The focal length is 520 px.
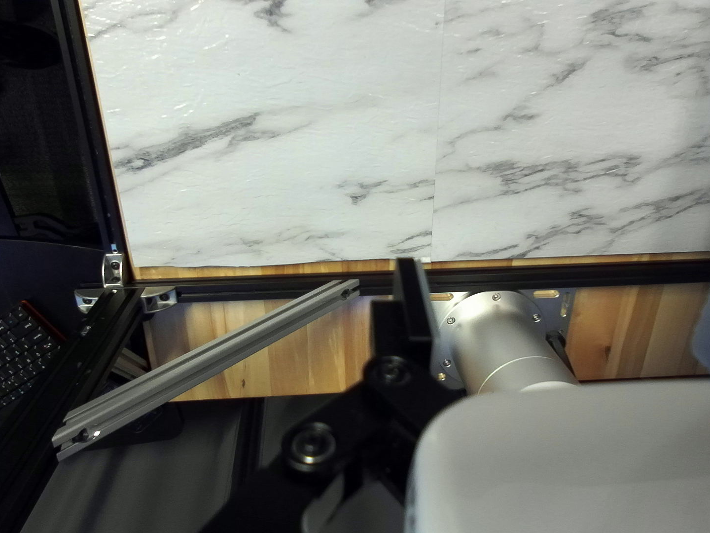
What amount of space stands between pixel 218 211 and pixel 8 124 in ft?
3.681

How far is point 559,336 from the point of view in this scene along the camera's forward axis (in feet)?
1.978

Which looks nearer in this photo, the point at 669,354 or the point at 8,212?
the point at 669,354

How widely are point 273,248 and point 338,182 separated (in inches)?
3.77

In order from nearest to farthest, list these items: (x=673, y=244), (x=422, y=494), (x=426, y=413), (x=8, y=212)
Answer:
(x=422, y=494) < (x=426, y=413) < (x=673, y=244) < (x=8, y=212)

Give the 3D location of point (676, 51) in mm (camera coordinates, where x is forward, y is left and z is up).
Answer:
(484, -296, 198)

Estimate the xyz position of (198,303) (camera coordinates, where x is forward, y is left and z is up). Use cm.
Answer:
(54.1, 16.3, -3.8)

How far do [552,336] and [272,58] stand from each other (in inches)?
16.71

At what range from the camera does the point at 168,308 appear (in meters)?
0.530

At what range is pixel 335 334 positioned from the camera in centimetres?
58.7

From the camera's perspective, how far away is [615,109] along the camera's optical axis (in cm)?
50.2

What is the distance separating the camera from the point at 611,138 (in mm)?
513

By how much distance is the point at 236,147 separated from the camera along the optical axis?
0.487 m

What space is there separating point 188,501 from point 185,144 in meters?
0.687

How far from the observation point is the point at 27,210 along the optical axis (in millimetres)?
1391

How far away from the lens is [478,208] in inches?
20.98

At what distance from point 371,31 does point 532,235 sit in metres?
0.262

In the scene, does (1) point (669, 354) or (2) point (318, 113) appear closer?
(2) point (318, 113)

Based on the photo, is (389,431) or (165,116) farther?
(165,116)

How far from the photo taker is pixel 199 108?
47.0 centimetres

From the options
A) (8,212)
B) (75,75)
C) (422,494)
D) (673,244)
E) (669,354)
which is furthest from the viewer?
(8,212)

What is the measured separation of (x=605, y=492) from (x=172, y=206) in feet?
1.628

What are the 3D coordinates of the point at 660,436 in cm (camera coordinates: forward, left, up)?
(6.9, -4.1, -2.3)
